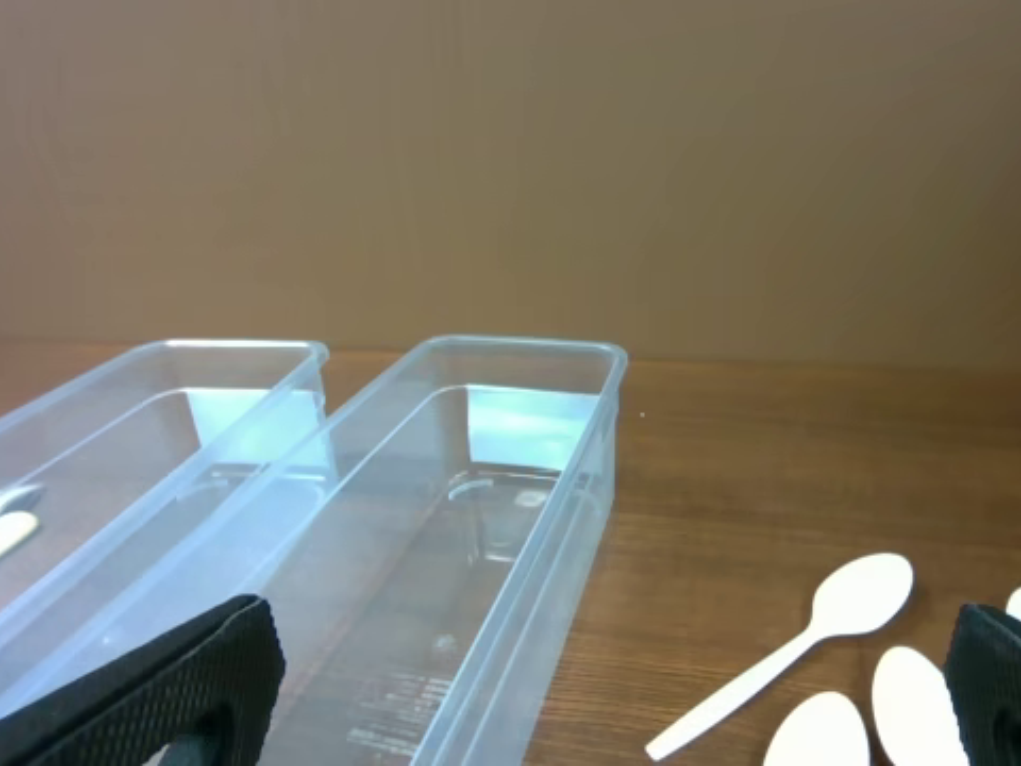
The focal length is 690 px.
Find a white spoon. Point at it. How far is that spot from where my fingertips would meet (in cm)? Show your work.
Where the fingertips would meet: pixel (611, 634), depth ≈ 9.5 cm
White spoon: pixel (819, 735), depth ≈ 28.2 cm
Forward = object depth - fingertip depth = 28.2 - 9.5 = 18.7 cm
Right of the fingertips ≈ 8.6 cm
Down from the fingertips ≈ 11.1 cm
Straight-line distance = √(forward² + right² + down²) = √(18.7² + 8.6² + 11.1²) = 23.4 cm
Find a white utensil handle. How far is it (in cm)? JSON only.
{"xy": [739, 690], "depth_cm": 30.7}
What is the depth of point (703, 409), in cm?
54.5
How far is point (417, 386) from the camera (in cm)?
41.7
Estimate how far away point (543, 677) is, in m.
0.297
